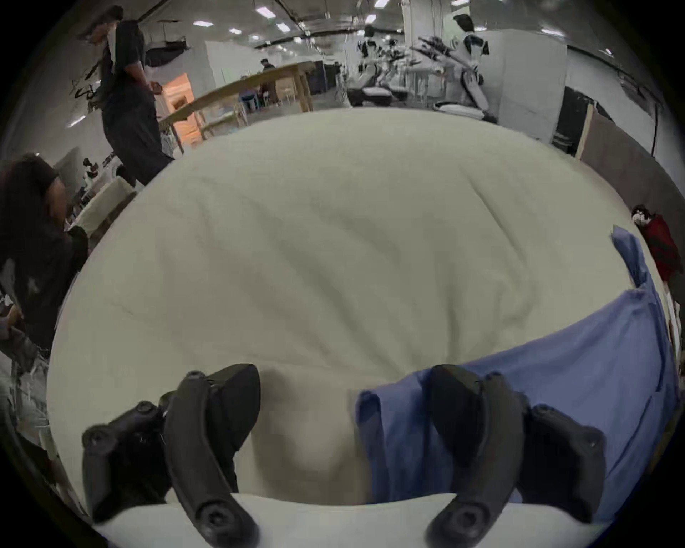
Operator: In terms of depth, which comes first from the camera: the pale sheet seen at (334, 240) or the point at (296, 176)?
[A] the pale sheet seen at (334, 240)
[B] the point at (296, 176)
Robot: [A] the pale sheet seen at (334, 240)
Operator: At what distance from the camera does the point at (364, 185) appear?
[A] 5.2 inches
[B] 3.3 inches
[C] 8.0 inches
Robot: [C] 8.0 inches
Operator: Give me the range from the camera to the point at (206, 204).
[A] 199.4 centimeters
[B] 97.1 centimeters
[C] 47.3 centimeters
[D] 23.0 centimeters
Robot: [D] 23.0 centimeters
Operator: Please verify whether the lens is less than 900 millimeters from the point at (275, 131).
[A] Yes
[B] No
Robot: [A] Yes
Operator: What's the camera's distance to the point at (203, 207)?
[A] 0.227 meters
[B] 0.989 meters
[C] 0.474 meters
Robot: [A] 0.227 meters
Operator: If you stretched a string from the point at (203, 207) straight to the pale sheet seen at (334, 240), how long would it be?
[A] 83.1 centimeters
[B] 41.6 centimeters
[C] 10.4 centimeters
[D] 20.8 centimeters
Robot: [D] 20.8 centimeters
